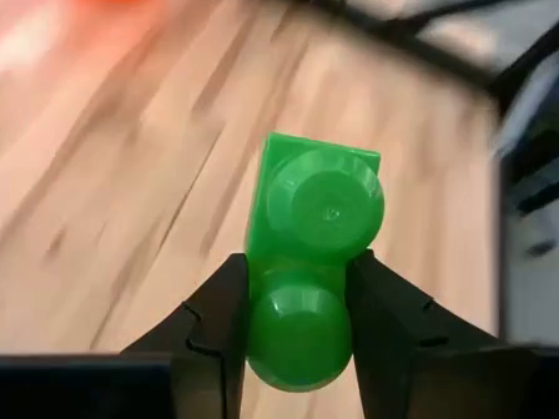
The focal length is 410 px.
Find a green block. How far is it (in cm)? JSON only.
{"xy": [317, 202], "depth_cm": 9.0}
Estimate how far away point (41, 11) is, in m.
0.481
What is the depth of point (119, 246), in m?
0.372
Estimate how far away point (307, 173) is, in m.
0.090
